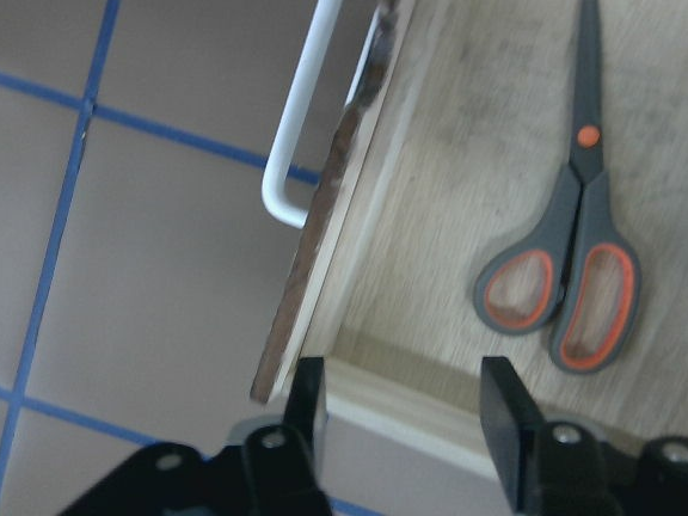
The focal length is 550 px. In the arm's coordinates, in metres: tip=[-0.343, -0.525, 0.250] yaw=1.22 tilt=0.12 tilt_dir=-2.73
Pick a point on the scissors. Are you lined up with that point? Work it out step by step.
Scissors: at (572, 271)
Where the gripper would land: (403, 334)
Error right in the picture: about 0.082 m
Error up in the picture: about 0.034 m
Picture right, in the arm's axes = (cos(yaw), sin(yaw)) = (cos(1.22), sin(1.22)) = (0.344, 0.939)
Picture up, in the arm's axes = (-sin(yaw), cos(yaw)) = (-0.939, 0.344)
Move = error right * picture right + error up * picture up = 0.082 * (0.344, 0.939) + 0.034 * (-0.939, 0.344) = (-0.004, 0.089) m
Target = tip + move = (-0.343, -0.525) + (-0.004, 0.089) = (-0.347, -0.436) m
Distance to move = sqrt((-0.004)^2 + 0.089^2) = 0.089 m
Lined up (within 0.02 m)? 0.089 >= 0.02, so no
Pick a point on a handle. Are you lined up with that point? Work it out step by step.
Handle: at (593, 325)
Where the gripper would land: (403, 334)
Error right in the picture: about 0.094 m
Error up in the picture: about 0.007 m
Picture right, in the arm's axes = (cos(yaw), sin(yaw)) = (cos(1.22), sin(1.22)) = (0.344, 0.939)
Picture up, in the arm's axes = (-sin(yaw), cos(yaw)) = (-0.939, 0.344)
Move = error right * picture right + error up * picture up = 0.094 * (0.344, 0.939) + 0.007 * (-0.939, 0.344) = (0.026, 0.091) m
Target = tip + move = (-0.343, -0.525) + (0.026, 0.091) = (-0.317, -0.434) m
Distance to move = sqrt(0.026^2 + 0.091^2) = 0.095 m
Lined up (within 0.02 m)? 0.095 >= 0.02, so no
